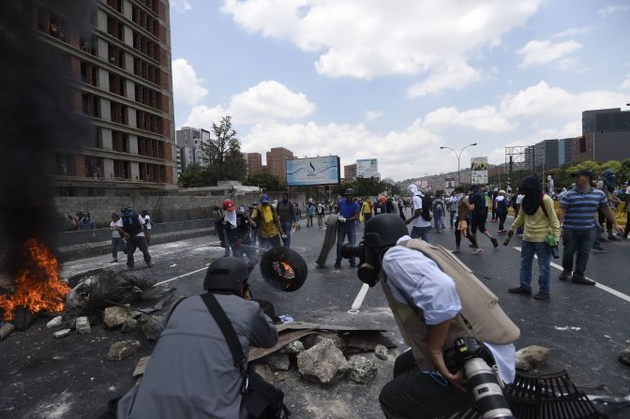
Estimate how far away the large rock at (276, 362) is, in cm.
344.9
